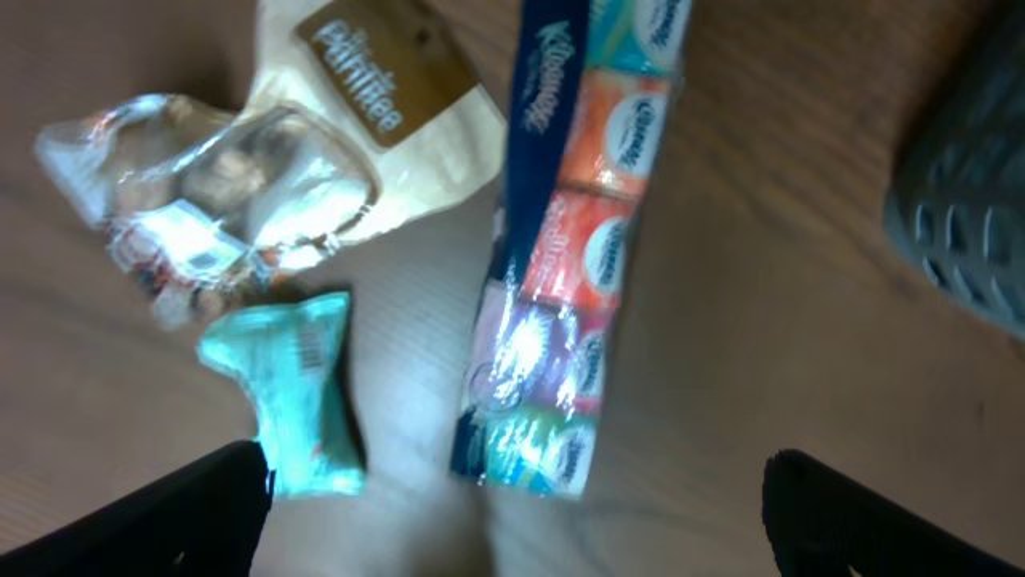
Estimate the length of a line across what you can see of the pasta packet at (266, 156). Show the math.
Physical span ≈ 23.6 cm
Edges: (109, 249), (456, 45)
Apparent span = √((456 − 109)² + (249 − 45)²) = 403 px
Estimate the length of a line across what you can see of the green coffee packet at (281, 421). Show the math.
Physical span ≈ 10.9 cm
Edges: (272, 307), (288, 497)
Apparent span = √((288 − 272)² + (497 − 307)²) = 191 px
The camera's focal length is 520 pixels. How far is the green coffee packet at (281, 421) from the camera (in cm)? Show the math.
Distance = focal length × physical span / apparent span = 520 × 10.9 / 191 = 29.7 cm
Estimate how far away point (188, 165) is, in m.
0.25
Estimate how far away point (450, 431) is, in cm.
32.8
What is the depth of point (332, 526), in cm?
34.6
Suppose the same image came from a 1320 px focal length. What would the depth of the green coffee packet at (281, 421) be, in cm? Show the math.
Distance = focal length × physical span / apparent span = 1320 × 10.9 / 191 = 75.3 cm
